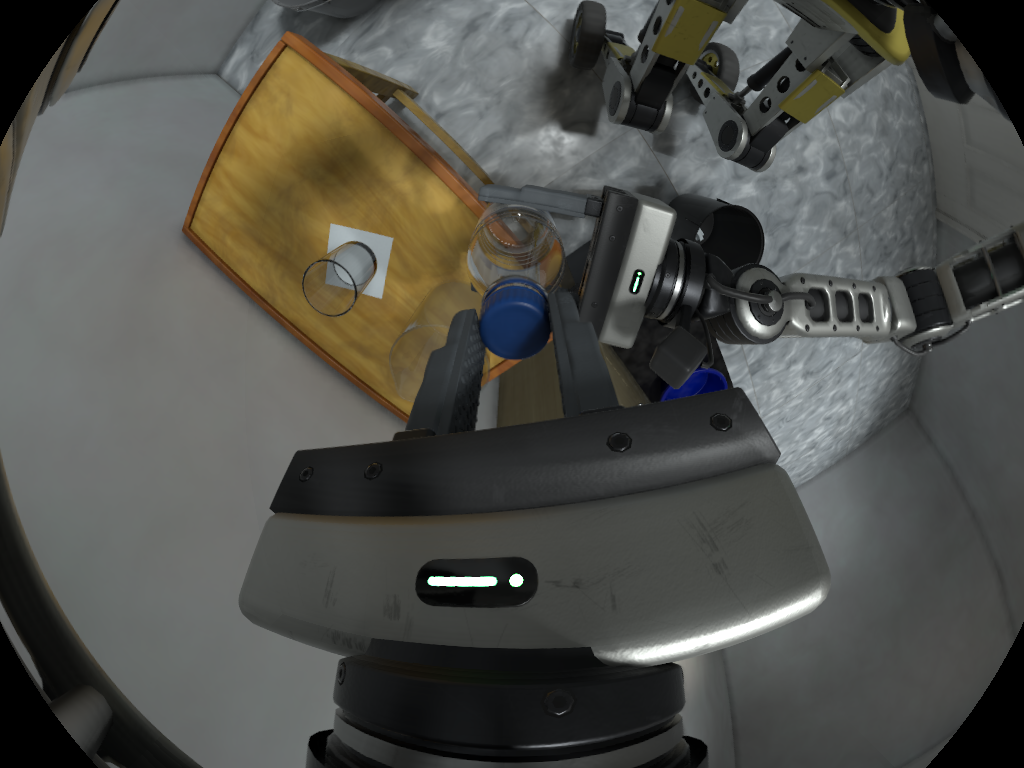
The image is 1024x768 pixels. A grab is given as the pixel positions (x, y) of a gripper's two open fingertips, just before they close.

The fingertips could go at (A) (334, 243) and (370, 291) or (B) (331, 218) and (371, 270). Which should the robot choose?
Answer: A

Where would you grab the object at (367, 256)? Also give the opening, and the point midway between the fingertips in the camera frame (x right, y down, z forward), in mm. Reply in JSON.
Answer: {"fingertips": [[335, 240], [372, 292]], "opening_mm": 86, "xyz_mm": [-201, -149, 383]}

